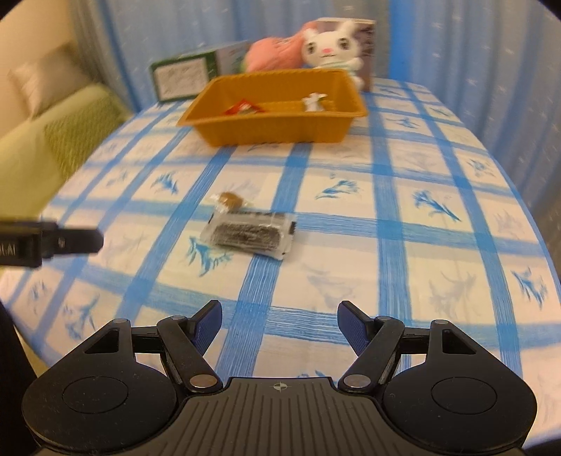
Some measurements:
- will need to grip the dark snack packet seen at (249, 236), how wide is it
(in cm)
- I'd put it at 3.9 cm.
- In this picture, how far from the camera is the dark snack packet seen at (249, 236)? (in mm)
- The depth is 236 mm.
